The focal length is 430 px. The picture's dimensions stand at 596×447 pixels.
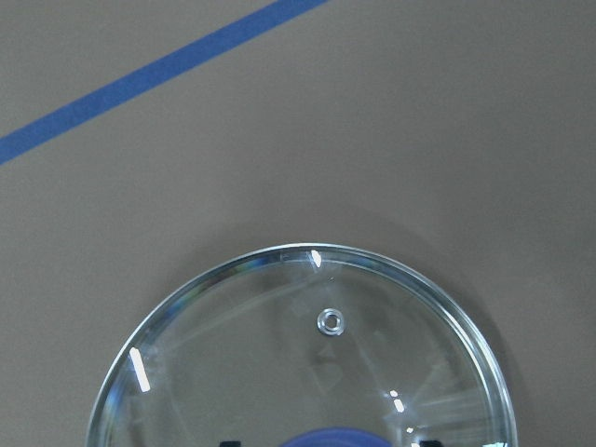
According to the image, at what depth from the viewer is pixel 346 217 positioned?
0.644 feet

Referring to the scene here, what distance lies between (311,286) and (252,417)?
2.54 inches

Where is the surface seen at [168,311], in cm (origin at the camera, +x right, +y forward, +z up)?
(-5.8, 19.2, -3.8)

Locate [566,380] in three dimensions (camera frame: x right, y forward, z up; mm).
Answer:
(126, 202, -73)

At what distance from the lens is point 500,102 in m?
0.200

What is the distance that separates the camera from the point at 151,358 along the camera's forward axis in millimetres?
191

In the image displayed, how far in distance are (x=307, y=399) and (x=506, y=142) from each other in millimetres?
149

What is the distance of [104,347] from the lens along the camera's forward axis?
189 mm

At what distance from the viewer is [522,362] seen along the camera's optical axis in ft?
0.660

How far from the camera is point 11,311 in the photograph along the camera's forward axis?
0.185 metres

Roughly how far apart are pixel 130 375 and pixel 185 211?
7.6 cm

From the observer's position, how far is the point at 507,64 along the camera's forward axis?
7.90 inches

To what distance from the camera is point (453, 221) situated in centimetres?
19.9

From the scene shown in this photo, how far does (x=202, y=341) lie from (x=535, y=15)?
21.6 cm

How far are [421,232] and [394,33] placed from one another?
0.302 feet

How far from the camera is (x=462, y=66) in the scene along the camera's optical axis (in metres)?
0.199

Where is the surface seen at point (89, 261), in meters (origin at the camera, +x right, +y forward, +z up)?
(-0.090, 0.188, -0.016)

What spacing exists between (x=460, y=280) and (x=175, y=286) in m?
0.130
